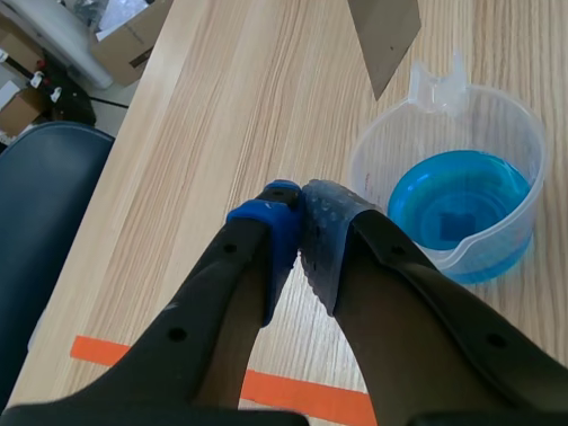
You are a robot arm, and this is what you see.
In terms of distance to the camera, between pixel column 38, row 85 and pixel column 395, row 232 the larger belongs to pixel column 38, row 85.
In terms of distance to the camera, between pixel column 459, row 21 and pixel column 94, row 87 the larger belongs to pixel column 94, row 87.
In terms of distance to the camera, between pixel column 358, row 239 and pixel column 459, row 250 the larger belongs to pixel column 459, row 250.
Pixel column 410, row 255 lies at roughly 0.090 m from the camera.
